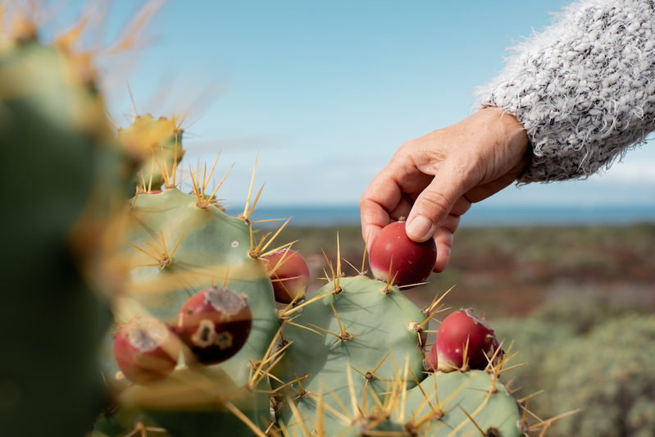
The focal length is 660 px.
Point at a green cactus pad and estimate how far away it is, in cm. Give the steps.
Location: (169, 292)
Opposite edges: (179, 191), (206, 432)
Apparent size = sqrt((206 - 179)**2 + (432 - 191)**2) = 243 px
True size ~ 16.9 cm
Depth = focal length * true size / apparent size = 660 * 16.9 / 243 = 45.9 cm
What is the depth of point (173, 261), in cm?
45.7
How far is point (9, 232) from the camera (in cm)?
27.1
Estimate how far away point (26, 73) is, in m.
0.281
